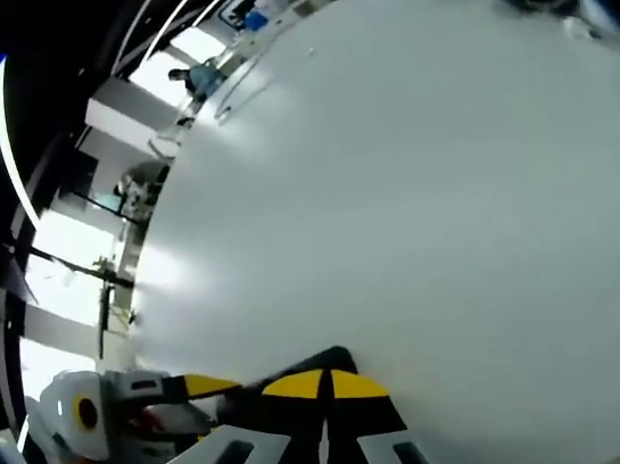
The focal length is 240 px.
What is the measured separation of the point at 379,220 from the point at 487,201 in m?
0.072

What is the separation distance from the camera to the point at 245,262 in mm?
237

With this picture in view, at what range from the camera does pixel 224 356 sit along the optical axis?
0.206 meters

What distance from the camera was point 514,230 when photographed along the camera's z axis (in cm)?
9.4

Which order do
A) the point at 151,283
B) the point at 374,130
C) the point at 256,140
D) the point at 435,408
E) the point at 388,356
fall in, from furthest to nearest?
the point at 151,283
the point at 256,140
the point at 374,130
the point at 388,356
the point at 435,408

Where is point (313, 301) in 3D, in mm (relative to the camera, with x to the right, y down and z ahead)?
(2, 49, 165)

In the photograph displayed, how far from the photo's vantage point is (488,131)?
120 millimetres

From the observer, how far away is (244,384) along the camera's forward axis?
16.3cm

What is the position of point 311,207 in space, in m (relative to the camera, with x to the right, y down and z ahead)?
(0.001, -0.021, 0.202)

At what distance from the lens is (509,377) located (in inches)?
2.74

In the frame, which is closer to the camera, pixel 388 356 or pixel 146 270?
pixel 388 356

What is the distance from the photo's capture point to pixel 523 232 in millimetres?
90

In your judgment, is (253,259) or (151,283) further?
(151,283)

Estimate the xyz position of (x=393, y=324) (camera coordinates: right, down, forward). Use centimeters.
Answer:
(4.7, 5.2, 12.3)

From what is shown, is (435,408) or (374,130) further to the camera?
(374,130)

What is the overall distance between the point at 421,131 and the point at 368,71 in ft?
0.456

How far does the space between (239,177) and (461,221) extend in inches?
11.14

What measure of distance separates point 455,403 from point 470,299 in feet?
0.182

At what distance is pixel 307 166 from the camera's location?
0.227 metres

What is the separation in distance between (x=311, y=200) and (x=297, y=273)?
2.49 inches

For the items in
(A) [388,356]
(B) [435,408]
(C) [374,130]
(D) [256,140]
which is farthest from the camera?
(D) [256,140]

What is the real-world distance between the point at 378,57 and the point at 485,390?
0.336 metres

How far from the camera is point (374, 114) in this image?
7.72 inches
